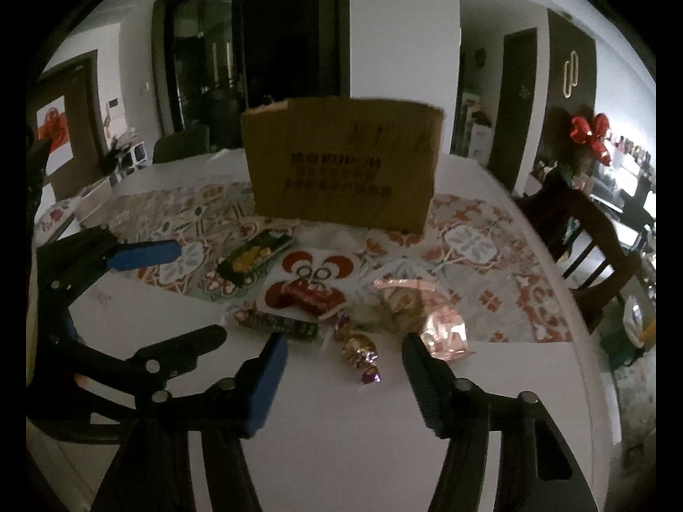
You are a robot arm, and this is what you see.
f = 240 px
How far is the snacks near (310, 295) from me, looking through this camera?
7.7 inches
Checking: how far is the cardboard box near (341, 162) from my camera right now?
9.6 inches
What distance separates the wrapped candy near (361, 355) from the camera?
6.4 inches
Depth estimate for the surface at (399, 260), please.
10.1 inches
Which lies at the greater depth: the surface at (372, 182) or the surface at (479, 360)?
the surface at (372, 182)
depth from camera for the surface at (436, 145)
8.2 inches
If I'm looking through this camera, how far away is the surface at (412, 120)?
7.7 inches
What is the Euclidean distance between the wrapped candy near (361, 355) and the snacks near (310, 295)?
2.6 inches
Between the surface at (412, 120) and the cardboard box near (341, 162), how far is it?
3.5 inches
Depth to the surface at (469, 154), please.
110.1 inches
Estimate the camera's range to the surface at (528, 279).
9.1 inches
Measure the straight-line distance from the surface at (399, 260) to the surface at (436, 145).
5.1 inches
